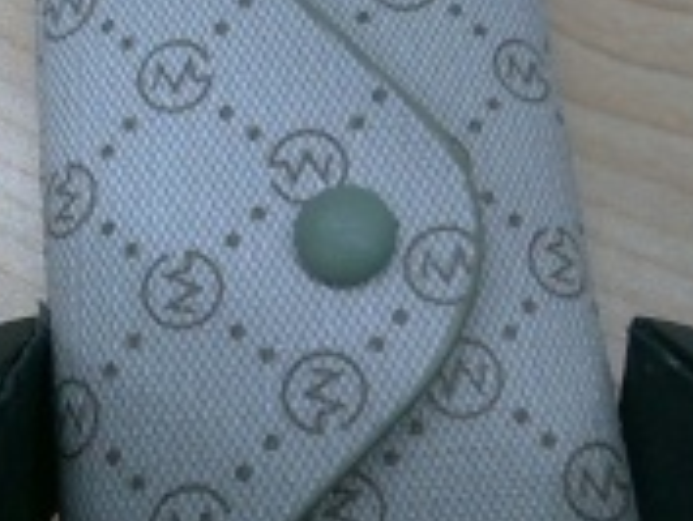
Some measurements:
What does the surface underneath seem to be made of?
It seems to be made of light-coloured wood.
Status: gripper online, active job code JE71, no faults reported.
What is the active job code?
The active job code is JE71.
What's the range from the camera to point column 21, row 268?
11.2 cm
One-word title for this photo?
Pouch
Checking: how far is the small grey-green key pouch seen at column 319, row 240 from my camera right now?
8.0 cm
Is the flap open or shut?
Snapped shut
is the camera less than 6 cm away from point column 546, row 197
no
